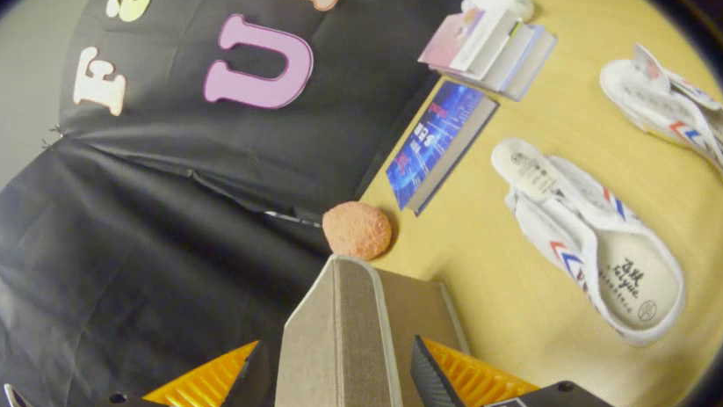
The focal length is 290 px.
[INFO] lens-to-yellow table near (501, 301) distance: 283 mm.
[INFO] camera-to-box near (426, 305) distance: 319 mm.
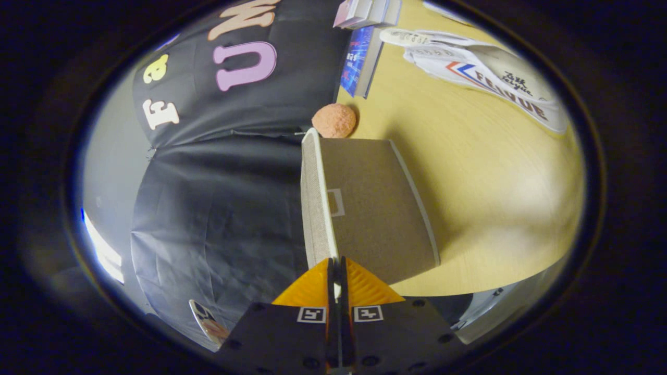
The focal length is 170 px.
[INFO] lens-to-box near (375, 208) distance: 197 mm.
[INFO] camera-to-spot at pixel (197, 215) distance: 557 mm.
